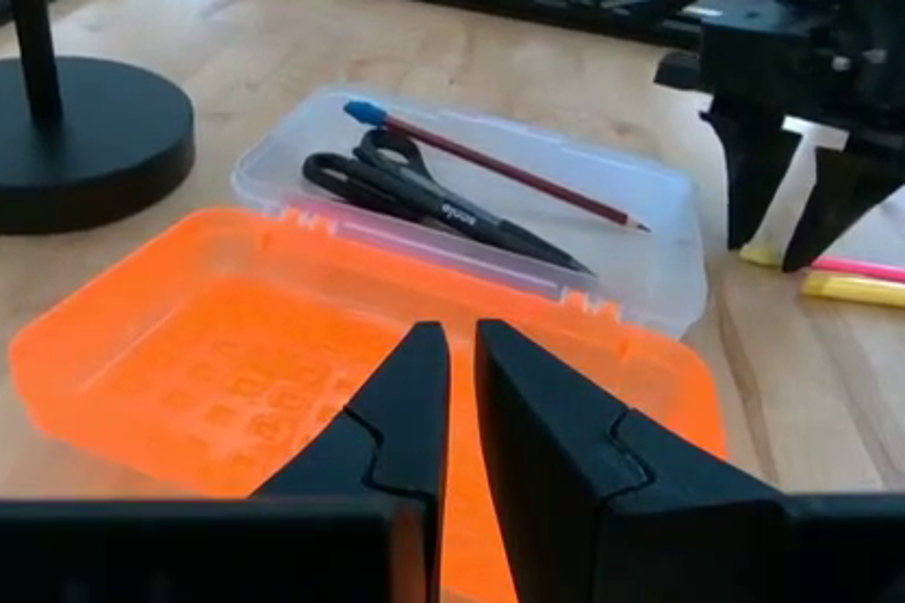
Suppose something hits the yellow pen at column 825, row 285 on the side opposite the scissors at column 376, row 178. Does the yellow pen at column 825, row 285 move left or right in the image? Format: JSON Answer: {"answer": "left"}
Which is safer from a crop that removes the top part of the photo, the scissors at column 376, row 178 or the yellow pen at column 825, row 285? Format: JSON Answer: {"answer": "the yellow pen"}
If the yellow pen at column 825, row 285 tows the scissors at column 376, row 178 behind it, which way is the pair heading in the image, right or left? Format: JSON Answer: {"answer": "right"}
